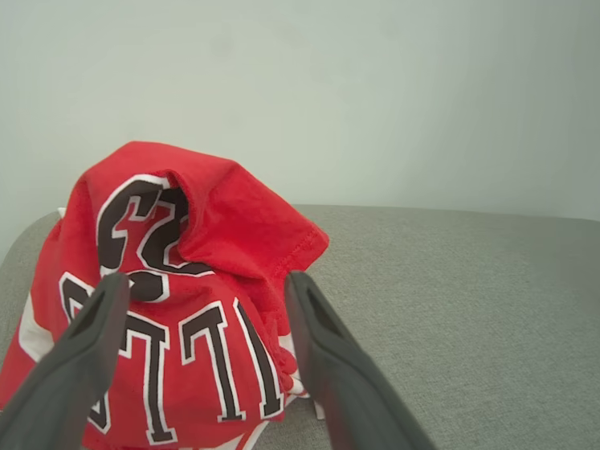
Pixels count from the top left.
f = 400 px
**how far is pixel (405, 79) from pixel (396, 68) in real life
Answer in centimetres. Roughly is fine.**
2

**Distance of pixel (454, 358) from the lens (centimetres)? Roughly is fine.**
33

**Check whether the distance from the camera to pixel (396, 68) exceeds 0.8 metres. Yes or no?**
No

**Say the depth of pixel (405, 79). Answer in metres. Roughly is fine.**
0.53

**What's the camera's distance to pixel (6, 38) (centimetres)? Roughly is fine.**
35

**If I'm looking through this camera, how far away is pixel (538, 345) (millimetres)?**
373

